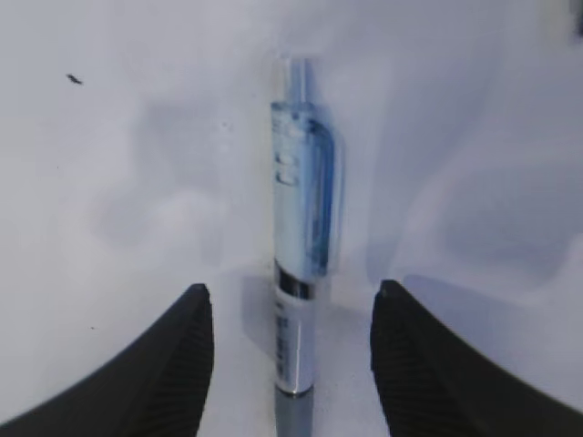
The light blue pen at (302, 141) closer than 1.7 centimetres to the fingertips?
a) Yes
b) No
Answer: b) No
